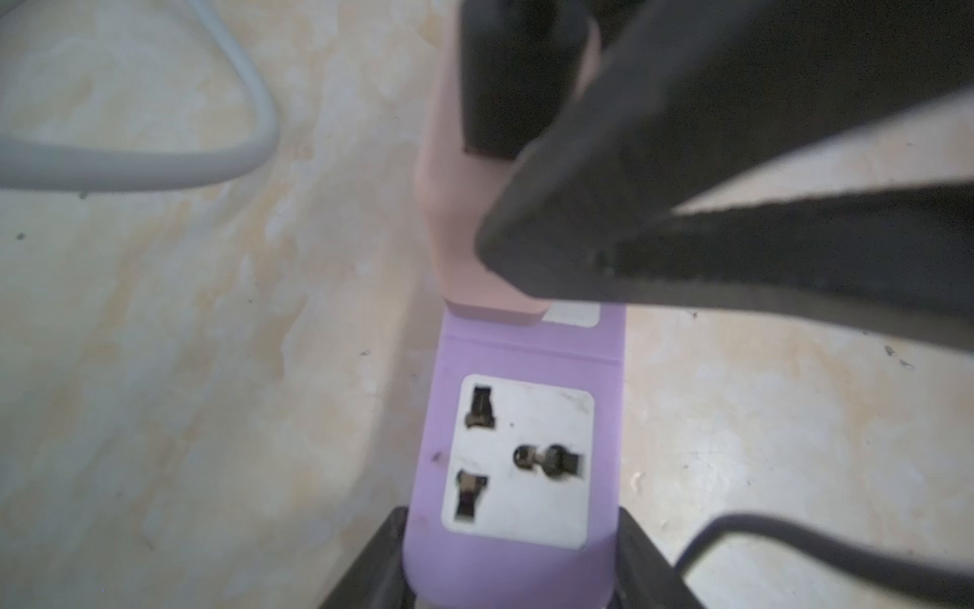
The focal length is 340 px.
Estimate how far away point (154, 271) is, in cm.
11.1
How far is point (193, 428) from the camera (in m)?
0.10
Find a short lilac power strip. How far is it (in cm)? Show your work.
Position in the image: (549, 369)
Endpoints: (420, 453), (619, 460)
Apparent span = √((619 - 420)² + (460 - 453)²) = 199 px
Real span ≈ 4.3 cm
Distance from the camera = focal length · real span / apparent span = 340 · 4.3 / 199 = 7.3 cm
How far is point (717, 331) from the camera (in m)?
0.12
